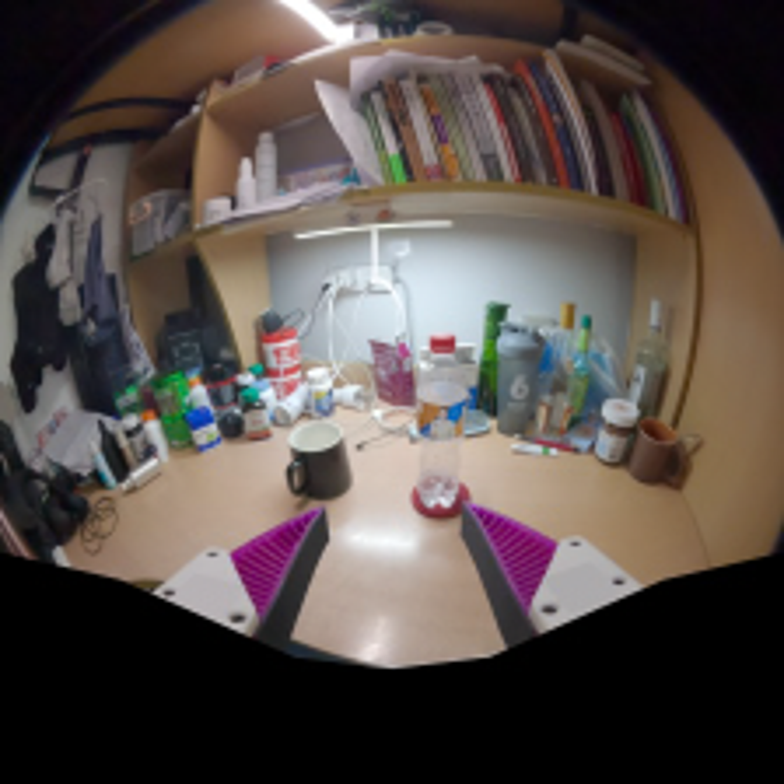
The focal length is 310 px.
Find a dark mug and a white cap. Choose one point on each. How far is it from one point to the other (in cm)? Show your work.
Dark mug: at (320, 460), depth ≈ 44.2 cm
White cap: at (617, 411), depth ≈ 46.5 cm
Offset in the image plane ≈ 54.0 cm
Depth offset = 46.5 − 44.2 = 2.3 cm
Distance = √(offset in the image plane² + depth offset²) = √(54.0² + 2.3²) = 54.0 cm
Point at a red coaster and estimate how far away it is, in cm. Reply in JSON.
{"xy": [439, 512], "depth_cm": 42.1}
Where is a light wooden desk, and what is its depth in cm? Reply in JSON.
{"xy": [386, 579], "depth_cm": 32.8}
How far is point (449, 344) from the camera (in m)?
0.370
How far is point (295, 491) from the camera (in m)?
0.440
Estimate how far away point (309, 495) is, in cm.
47.0
